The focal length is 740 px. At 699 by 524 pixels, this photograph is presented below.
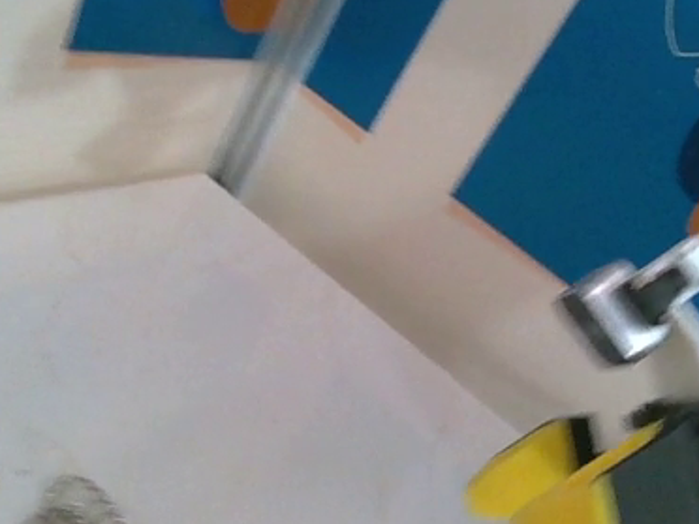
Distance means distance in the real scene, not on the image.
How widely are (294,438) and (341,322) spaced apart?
18.4 cm

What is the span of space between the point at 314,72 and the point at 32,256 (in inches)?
14.71

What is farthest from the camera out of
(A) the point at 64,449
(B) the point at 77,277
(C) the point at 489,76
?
(C) the point at 489,76

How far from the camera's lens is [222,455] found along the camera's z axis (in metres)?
0.50

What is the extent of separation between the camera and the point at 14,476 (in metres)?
0.41

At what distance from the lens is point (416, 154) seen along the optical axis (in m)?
0.78

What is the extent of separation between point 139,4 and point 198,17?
0.246ft

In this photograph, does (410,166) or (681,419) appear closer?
(681,419)

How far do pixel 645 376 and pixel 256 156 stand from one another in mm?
485

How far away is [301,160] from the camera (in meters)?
0.84

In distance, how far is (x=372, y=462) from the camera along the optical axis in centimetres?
56.7

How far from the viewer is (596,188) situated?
2.272 feet

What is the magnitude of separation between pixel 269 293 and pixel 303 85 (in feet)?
0.85

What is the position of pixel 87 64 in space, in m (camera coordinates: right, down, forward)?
(-0.211, -0.159, 0.615)

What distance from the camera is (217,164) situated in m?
0.86

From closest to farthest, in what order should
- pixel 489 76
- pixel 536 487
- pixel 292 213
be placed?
pixel 536 487 → pixel 489 76 → pixel 292 213

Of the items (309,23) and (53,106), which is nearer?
(53,106)

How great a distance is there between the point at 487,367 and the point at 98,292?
1.332 ft

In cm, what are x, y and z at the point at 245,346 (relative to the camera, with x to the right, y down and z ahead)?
(-8.6, 7.0, 61.1)

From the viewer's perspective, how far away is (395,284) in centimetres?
81.5

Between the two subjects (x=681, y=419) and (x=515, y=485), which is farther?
(x=515, y=485)

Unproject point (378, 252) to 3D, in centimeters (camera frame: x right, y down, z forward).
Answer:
(3.3, -1.0, 81.8)

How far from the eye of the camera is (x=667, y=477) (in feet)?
0.79
